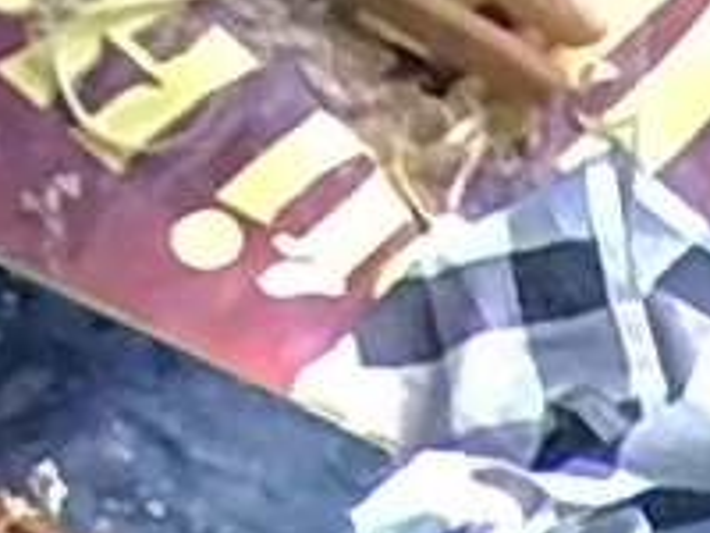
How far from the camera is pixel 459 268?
0.66 meters

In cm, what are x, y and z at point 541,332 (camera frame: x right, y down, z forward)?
(5.7, 2.0, 62.5)

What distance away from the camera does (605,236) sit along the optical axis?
64.6 centimetres

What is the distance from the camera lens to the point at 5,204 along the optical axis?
2.269ft

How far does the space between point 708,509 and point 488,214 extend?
0.26 meters

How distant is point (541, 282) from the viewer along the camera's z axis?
64.7 centimetres

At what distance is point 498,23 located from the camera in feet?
2.45

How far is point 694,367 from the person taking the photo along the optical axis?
0.64 metres

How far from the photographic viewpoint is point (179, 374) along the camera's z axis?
25.35 inches

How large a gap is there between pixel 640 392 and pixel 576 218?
6.0 cm

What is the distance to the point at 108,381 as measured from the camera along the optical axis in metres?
0.64

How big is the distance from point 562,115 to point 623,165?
0.05 m

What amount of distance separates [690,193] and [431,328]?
113mm

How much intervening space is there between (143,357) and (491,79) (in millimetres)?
162

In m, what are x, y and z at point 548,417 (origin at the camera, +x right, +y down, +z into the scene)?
(0.056, 0.043, 0.592)

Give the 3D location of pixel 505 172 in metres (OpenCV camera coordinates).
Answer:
(0.052, -0.032, 0.706)

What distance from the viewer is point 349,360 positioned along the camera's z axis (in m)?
0.65
